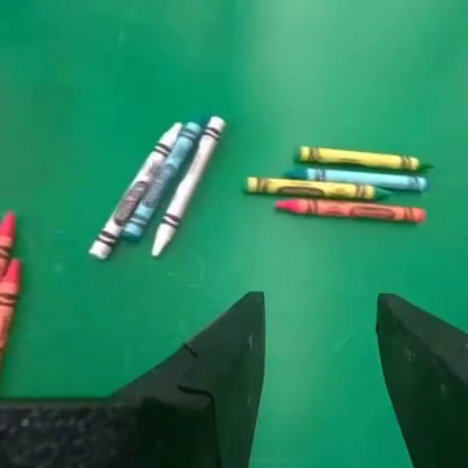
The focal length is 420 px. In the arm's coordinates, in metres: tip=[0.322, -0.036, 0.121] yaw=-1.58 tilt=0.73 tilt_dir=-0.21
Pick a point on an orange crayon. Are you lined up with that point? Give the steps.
Orange crayon: at (1, 242)
Where the gripper would land if it went straight down: (263, 357)
Error right in the image: about -0.135 m
Error up in the image: about 0.052 m
Image right, in the arm's axes = (cos(yaw), sin(yaw)) = (cos(-1.58), sin(-1.58)) = (-0.009, -1.000)
Image up, in the arm's axes = (-sin(yaw), cos(yaw)) = (1.000, -0.009)
Move = error right * image right + error up * image up = -0.135 * (-0.009, -1.000) + 0.052 * (1.000, -0.009) = (0.053, 0.135) m
New position = tip + move = (0.322, -0.036) + (0.053, 0.135) = (0.375, 0.099) m
Length of the move = sqrt(0.053^2 + 0.135^2) = 0.145 m
Lined up (within 0.02 m)? 0.145 >= 0.02, so no
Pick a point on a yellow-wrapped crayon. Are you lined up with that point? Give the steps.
Yellow-wrapped crayon: at (313, 155)
Where the gripper would land if it went straight down: (263, 357)
Error right in the image: about 0.028 m
Error up in the image: about 0.120 m
Image right, in the arm's axes = (cos(yaw), sin(yaw)) = (cos(-1.58), sin(-1.58)) = (-0.009, -1.000)
Image up, in the arm's axes = (-sin(yaw), cos(yaw)) = (1.000, -0.009)
Move = error right * image right + error up * image up = 0.028 * (-0.009, -1.000) + 0.120 * (1.000, -0.009) = (0.120, -0.029) m
New position = tip + move = (0.322, -0.036) + (0.120, -0.029) = (0.442, -0.065) m
Length of the move = sqrt(0.120^2 + (-0.029)^2) = 0.123 m
Lined up (within 0.02 m)? 0.123 >= 0.02, so no
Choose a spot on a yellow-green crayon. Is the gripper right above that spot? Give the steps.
Yellow-green crayon: at (311, 189)
Where the gripper would land if it went straight down: (263, 357)
Error right in the image: about 0.026 m
Error up in the image: about 0.097 m
Image right, in the arm's axes = (cos(yaw), sin(yaw)) = (cos(-1.58), sin(-1.58)) = (-0.009, -1.000)
Image up, in the arm's axes = (-sin(yaw), cos(yaw)) = (1.000, -0.009)
Move = error right * image right + error up * image up = 0.026 * (-0.009, -1.000) + 0.097 * (1.000, -0.009) = (0.097, -0.027) m
New position = tip + move = (0.322, -0.036) + (0.097, -0.027) = (0.419, -0.063) m
Length of the move = sqrt(0.097^2 + (-0.027)^2) = 0.101 m
Lined up (within 0.02 m)? 0.101 >= 0.02, so no
